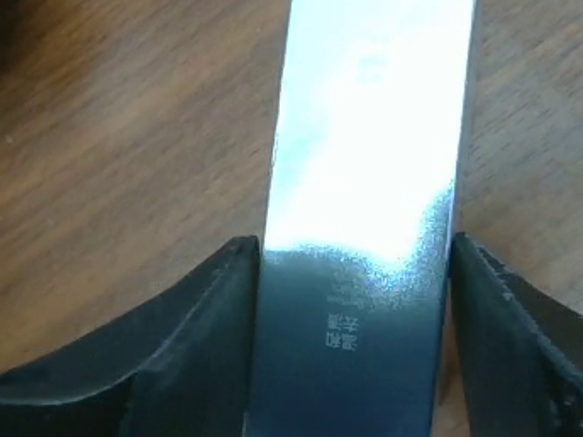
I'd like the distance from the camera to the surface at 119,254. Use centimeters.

Roughly 19.2 cm

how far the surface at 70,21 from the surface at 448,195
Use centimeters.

Roughly 12.7 cm

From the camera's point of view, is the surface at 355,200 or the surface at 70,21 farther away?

The surface at 70,21

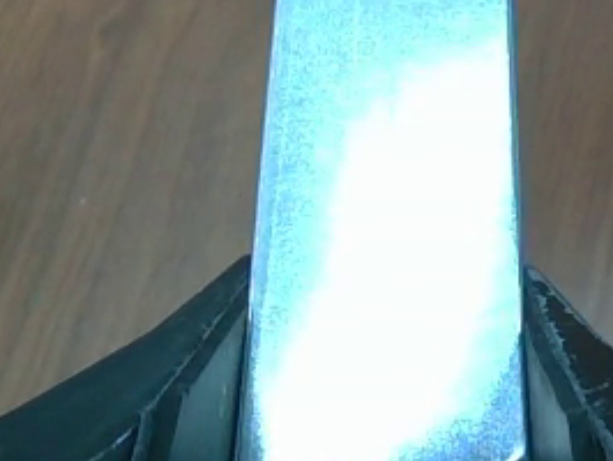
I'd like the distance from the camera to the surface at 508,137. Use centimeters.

Roughly 12.6 cm

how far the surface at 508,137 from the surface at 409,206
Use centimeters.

Roughly 1.8 cm

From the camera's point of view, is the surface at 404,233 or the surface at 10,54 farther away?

The surface at 10,54

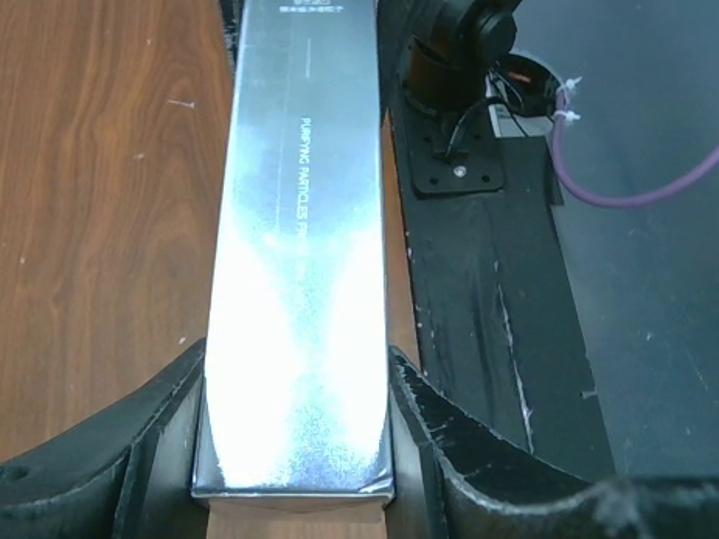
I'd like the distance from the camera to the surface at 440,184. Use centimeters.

Roughly 46.4 cm

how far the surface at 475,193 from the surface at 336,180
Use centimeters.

Roughly 34.2 cm

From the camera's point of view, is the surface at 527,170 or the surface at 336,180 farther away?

The surface at 527,170

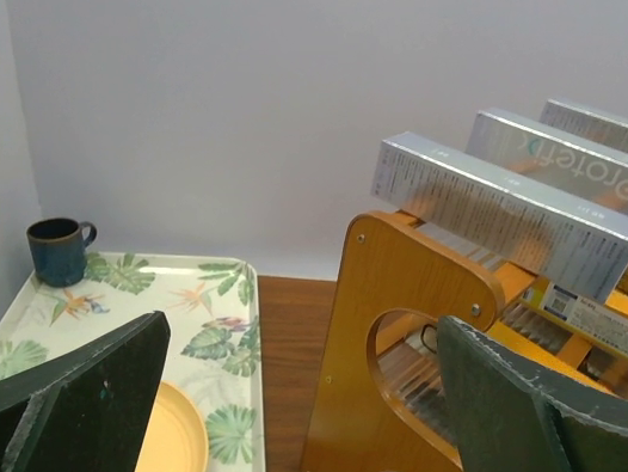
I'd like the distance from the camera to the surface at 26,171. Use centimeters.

Roughly 65.3 cm

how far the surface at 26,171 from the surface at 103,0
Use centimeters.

Roughly 25.6 cm

